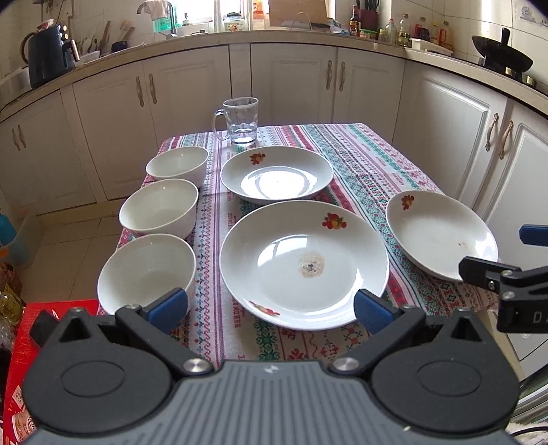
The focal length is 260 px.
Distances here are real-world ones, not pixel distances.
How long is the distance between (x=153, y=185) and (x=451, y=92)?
3.521 ft

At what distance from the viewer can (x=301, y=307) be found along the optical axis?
9.72 inches

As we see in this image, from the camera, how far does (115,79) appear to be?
80.6 cm

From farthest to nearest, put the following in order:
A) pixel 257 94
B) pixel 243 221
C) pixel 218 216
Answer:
1. pixel 257 94
2. pixel 218 216
3. pixel 243 221

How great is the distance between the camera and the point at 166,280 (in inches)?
10.42

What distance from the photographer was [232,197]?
0.402 m

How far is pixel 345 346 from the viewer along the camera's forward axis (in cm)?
21.6

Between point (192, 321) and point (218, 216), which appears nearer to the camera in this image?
point (192, 321)

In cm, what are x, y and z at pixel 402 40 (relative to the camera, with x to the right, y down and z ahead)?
(74.3, -108.0, 99.5)

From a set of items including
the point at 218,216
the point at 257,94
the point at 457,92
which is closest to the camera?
the point at 218,216

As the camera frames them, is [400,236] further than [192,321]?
Yes

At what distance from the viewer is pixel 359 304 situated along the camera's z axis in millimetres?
128

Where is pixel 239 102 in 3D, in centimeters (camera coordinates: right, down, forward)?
(-7.3, -29.7, 53.4)

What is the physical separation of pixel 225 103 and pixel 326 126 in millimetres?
279

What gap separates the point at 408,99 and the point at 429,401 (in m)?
1.348

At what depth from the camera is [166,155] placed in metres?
0.426

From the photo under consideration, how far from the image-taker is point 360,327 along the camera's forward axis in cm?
22.9

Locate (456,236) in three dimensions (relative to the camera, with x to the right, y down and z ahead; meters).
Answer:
(0.278, 0.008, 0.312)

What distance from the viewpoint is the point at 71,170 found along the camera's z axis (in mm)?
1023

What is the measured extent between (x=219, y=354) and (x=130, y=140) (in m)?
1.147

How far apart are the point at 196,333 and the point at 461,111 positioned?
1.076m

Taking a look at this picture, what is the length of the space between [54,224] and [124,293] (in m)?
1.554

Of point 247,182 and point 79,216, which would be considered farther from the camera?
point 79,216
